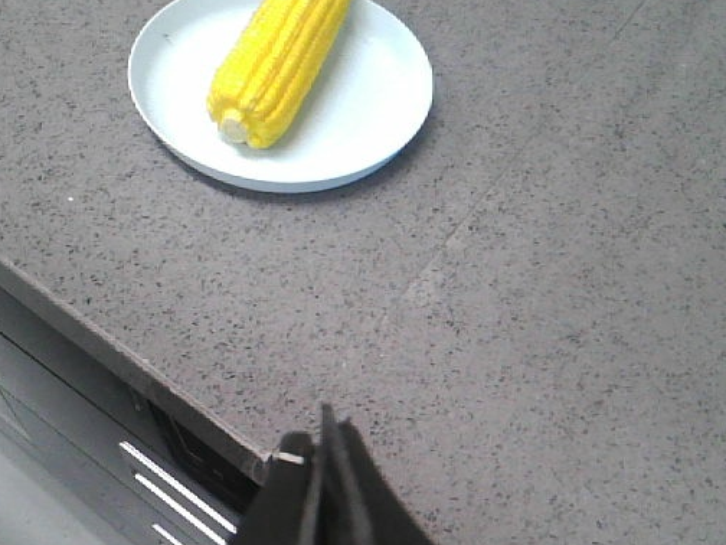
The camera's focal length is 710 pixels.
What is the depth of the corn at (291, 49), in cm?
40.2
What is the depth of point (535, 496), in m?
0.317
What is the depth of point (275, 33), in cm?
39.8
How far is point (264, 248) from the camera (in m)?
0.379
